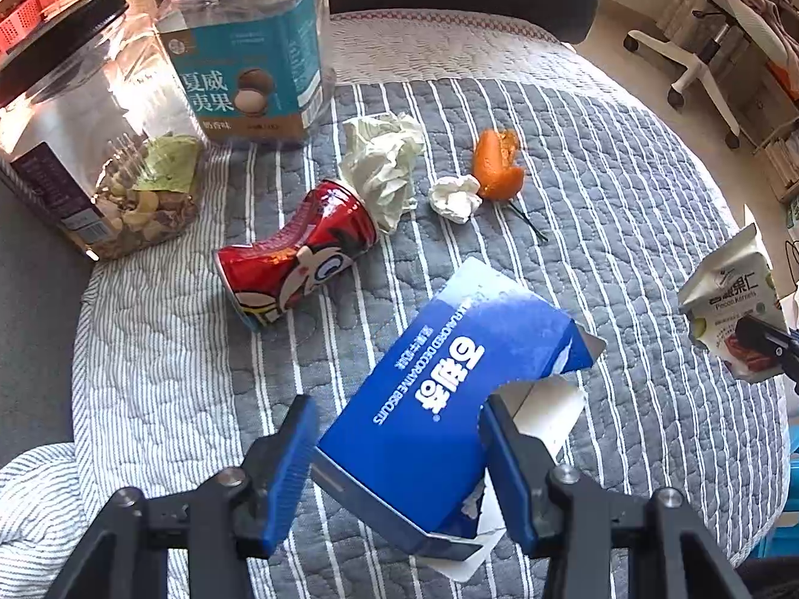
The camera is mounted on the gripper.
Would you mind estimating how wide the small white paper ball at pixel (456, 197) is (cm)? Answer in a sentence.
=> The breadth of the small white paper ball at pixel (456, 197) is about 3.4 centimetres.
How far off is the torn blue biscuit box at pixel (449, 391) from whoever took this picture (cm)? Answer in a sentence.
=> The camera is separated from the torn blue biscuit box at pixel (449, 391) by 11.3 centimetres.
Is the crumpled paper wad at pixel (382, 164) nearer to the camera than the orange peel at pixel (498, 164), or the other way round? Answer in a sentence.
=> Between the orange peel at pixel (498, 164) and the crumpled paper wad at pixel (382, 164), the one that comes first in depth is the crumpled paper wad.
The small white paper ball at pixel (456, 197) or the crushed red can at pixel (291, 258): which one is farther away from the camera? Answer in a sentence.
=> For the small white paper ball at pixel (456, 197) versus the crushed red can at pixel (291, 258), the deeper object is the small white paper ball.
